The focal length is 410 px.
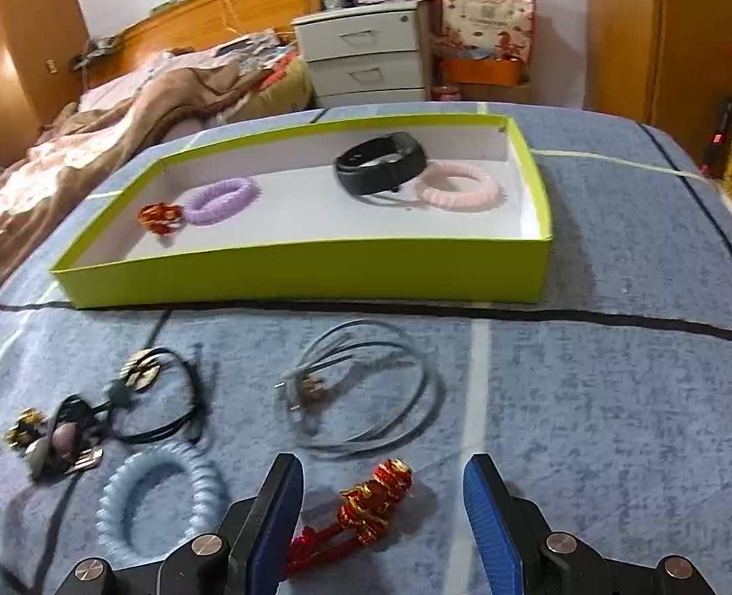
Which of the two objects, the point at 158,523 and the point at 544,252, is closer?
the point at 158,523

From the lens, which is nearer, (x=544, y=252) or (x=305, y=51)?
(x=544, y=252)

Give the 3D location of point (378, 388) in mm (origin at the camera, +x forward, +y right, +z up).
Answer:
(145, 5, -33)

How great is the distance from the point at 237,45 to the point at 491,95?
982 mm

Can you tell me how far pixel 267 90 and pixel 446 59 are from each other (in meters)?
0.665

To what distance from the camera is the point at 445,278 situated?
0.525ft

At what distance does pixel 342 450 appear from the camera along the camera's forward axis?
129 mm

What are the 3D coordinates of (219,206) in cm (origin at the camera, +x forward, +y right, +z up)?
(25.5, -9.5, 6.2)

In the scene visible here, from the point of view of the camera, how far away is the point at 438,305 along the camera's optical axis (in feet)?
0.554

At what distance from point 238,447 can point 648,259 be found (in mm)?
206

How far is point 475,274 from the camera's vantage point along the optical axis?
0.156 meters

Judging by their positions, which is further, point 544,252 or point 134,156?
point 134,156

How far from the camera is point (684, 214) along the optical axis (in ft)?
0.648

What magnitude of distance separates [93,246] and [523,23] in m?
1.548

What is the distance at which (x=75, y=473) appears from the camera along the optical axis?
0.431ft

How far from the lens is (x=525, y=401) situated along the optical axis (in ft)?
0.429

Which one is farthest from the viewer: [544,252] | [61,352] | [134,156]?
[134,156]

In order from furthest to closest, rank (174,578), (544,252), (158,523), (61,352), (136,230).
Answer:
(136,230)
(61,352)
(544,252)
(158,523)
(174,578)

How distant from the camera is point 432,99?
4.394 ft

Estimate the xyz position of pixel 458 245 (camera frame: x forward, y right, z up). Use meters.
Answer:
(0.149, 0.034, 0.020)

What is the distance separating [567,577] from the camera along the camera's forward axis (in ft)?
0.185

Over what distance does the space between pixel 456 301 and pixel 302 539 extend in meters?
0.110
